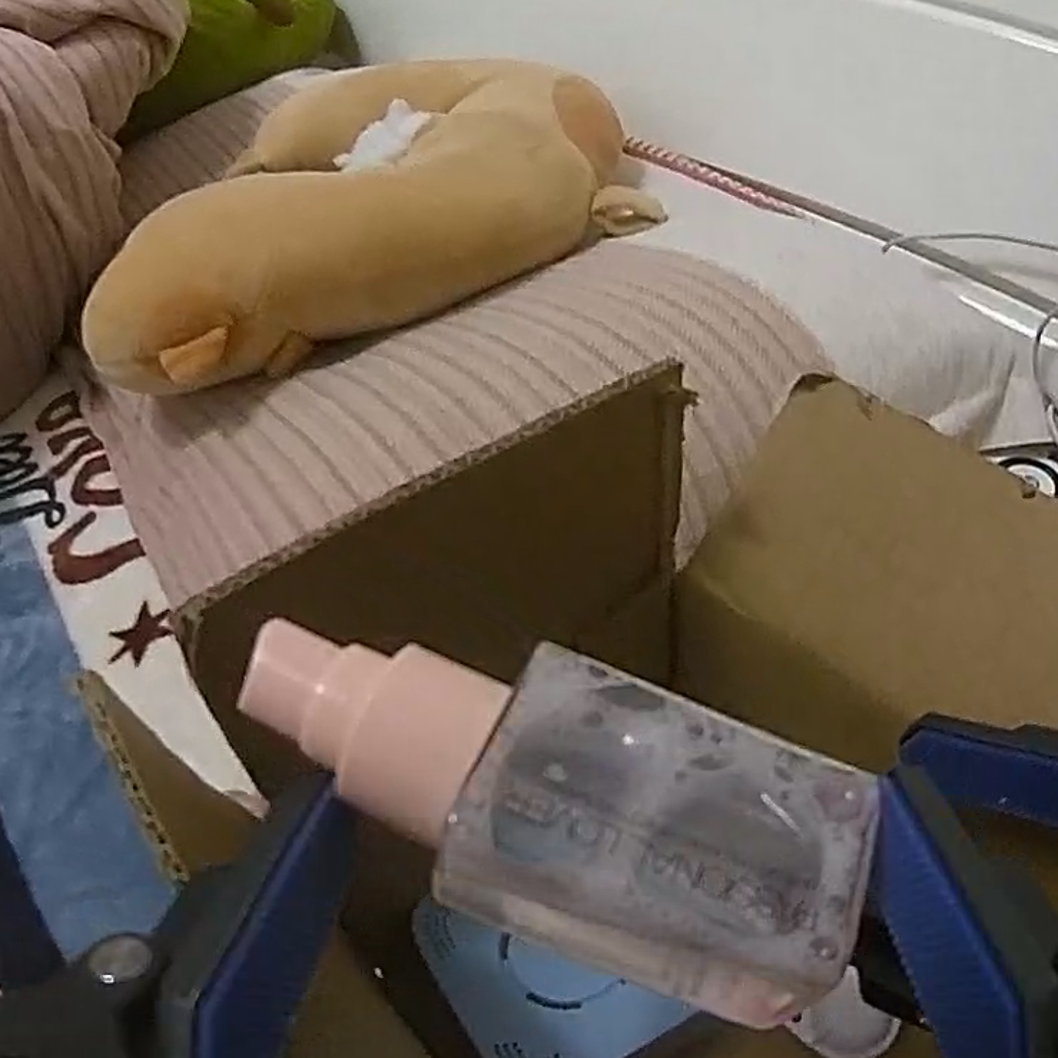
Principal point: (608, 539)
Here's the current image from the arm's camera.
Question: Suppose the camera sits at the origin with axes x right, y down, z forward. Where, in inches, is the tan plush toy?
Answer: (-5.9, -5.4, 14.8)

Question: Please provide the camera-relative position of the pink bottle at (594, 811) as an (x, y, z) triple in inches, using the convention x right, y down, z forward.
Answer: (-0.1, 1.2, 4.0)

